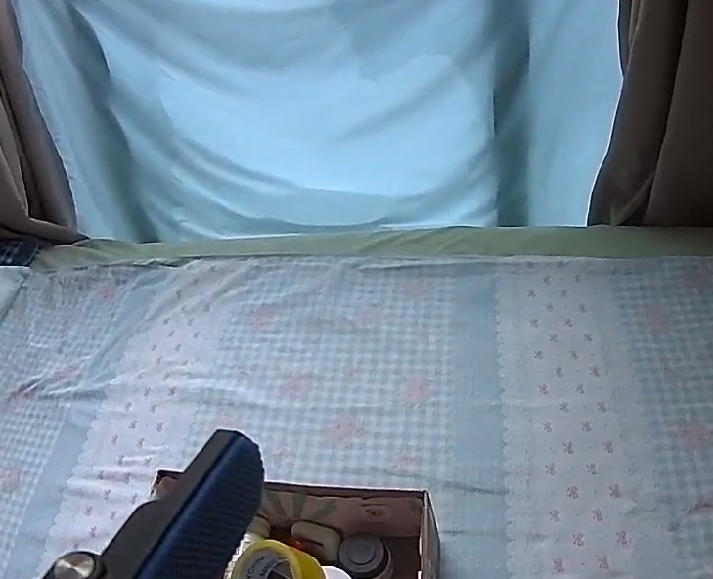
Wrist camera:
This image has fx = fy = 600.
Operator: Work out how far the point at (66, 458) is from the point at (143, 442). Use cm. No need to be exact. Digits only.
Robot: 14
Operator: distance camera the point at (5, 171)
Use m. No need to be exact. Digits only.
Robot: 1.12
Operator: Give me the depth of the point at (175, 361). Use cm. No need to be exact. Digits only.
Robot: 91
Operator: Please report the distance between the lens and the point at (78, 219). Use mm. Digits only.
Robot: 1506
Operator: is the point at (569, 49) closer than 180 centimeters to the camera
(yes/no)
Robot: Yes.
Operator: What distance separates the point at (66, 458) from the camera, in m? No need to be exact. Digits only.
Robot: 0.80
